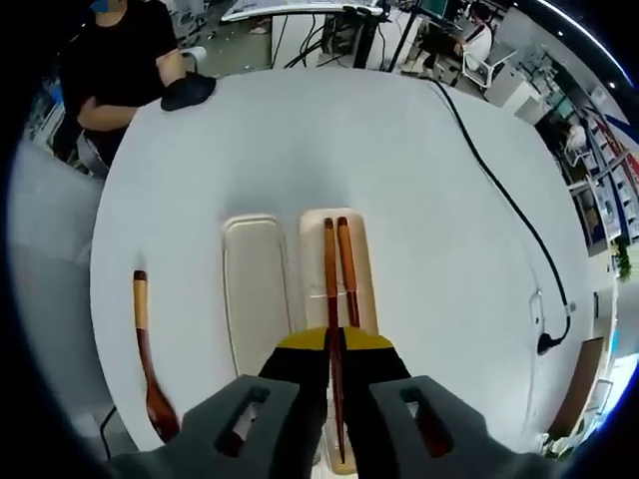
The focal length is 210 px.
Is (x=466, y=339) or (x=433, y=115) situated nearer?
(x=466, y=339)

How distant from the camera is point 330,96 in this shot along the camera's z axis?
0.252m

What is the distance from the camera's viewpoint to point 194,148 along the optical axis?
198 mm

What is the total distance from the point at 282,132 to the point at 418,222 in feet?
0.587

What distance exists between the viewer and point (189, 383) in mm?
122

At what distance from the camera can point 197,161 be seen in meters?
0.193

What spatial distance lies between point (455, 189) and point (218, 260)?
273 millimetres

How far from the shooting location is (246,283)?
0.159m

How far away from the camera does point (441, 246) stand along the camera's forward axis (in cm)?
19.5

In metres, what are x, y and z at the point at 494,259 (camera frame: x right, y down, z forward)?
(0.206, 0.030, 0.200)

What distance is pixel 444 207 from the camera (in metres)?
0.212

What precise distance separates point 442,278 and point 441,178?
4.89 inches

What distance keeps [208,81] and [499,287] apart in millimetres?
488

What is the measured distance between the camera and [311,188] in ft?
0.646

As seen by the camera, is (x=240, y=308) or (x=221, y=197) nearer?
(x=240, y=308)

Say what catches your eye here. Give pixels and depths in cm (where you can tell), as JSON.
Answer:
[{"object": "black cable", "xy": [499, 190]}, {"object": "pale wooden cutlery case", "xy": [256, 299], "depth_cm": 15.7}, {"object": "brown wooden spoon", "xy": [148, 370]}, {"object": "white round table", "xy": [300, 149], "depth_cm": 21.2}, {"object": "black mouse", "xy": [188, 91], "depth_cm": 20.3}]

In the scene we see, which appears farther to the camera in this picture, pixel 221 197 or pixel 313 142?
pixel 313 142

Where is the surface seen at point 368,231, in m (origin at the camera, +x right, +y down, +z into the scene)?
(0.037, -0.004, 0.190)
